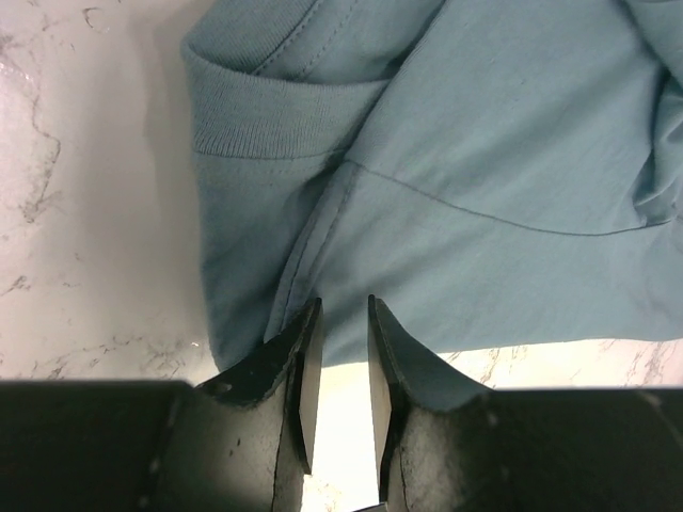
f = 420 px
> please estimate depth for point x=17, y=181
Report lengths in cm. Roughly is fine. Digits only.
10
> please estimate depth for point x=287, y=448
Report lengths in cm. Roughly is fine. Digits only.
8
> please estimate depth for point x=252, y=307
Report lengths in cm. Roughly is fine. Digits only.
14
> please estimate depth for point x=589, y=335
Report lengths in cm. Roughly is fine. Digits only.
28
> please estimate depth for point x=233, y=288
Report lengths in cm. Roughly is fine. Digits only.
13
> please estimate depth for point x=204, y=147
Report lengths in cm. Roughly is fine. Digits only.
11
